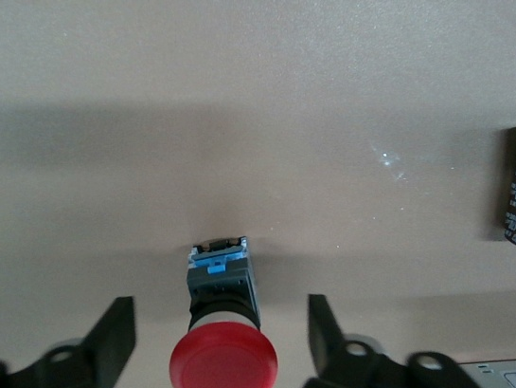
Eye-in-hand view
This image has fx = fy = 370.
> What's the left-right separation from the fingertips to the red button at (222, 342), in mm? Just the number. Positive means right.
3
